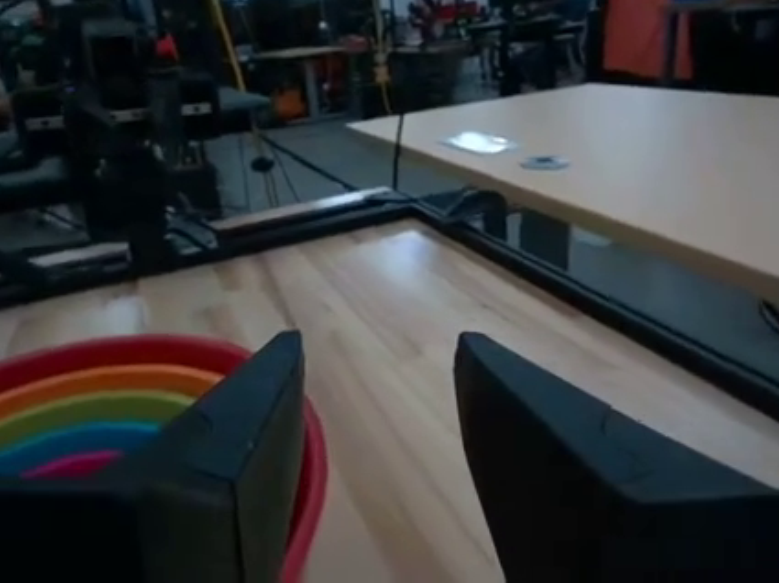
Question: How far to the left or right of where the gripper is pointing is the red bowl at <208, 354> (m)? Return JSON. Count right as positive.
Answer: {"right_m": -0.073}

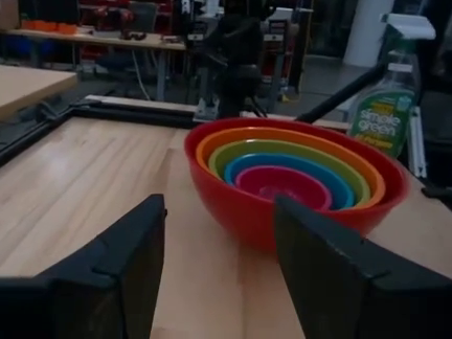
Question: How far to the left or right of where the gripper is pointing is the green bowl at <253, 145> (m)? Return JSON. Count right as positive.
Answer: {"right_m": 0.073}

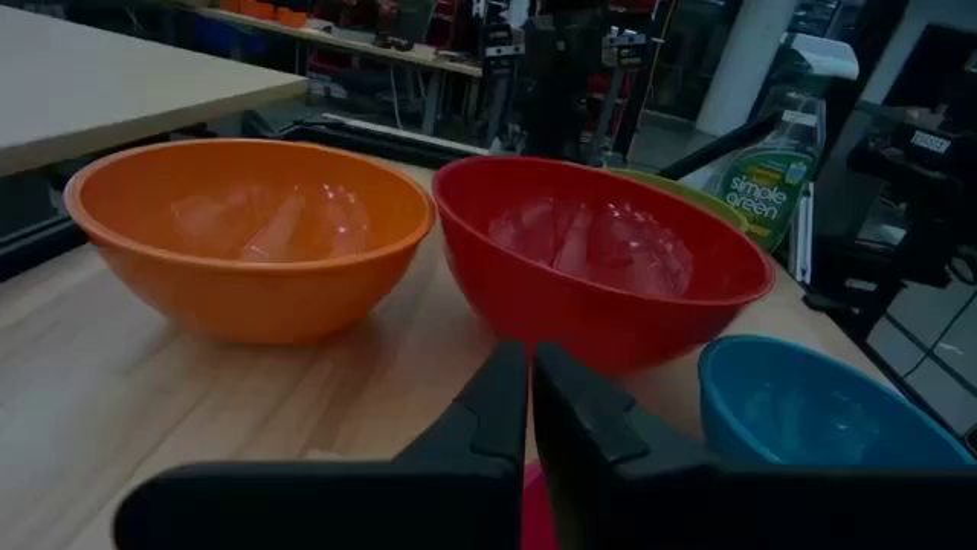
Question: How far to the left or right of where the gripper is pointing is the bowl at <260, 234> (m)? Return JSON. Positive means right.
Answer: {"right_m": -0.192}

